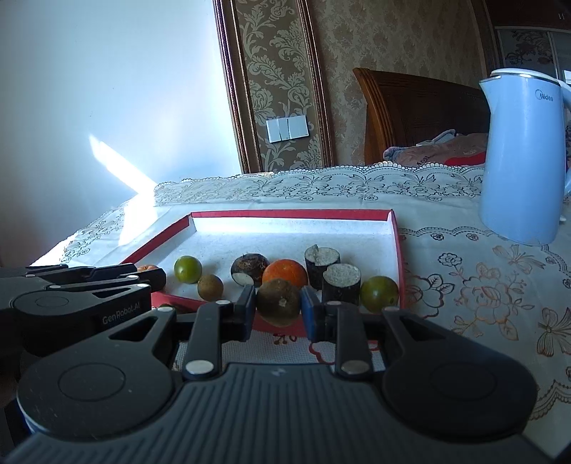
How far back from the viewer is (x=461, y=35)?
1399 millimetres

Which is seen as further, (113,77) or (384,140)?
(384,140)

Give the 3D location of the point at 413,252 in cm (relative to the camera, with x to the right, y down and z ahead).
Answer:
(16.1, 3.1, 28.6)

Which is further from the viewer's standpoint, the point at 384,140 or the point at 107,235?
the point at 384,140

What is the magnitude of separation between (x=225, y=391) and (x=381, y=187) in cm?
52.2

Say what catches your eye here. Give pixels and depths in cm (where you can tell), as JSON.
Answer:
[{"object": "pale blue kettle", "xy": [521, 160]}, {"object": "round brown fruit", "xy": [278, 302], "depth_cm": 13.1}, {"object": "lace tablecloth", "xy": [482, 286]}, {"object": "red-rimmed tray", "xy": [286, 214], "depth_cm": 37.4}]

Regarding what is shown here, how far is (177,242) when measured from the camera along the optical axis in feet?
1.294

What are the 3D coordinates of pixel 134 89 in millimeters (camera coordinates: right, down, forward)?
(-529, -502, 786)

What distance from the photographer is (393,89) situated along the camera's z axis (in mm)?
1132

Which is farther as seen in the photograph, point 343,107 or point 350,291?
point 343,107

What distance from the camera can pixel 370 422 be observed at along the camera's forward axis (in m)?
0.038

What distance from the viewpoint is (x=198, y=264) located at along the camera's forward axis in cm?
29.8

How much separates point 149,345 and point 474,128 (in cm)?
223.5

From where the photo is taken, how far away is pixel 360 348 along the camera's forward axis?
0.064 meters

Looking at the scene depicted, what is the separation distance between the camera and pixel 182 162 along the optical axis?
0.957 metres

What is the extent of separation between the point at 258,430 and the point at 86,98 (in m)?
1.107

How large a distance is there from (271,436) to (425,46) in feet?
6.548

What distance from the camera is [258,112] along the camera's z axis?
3.088 feet
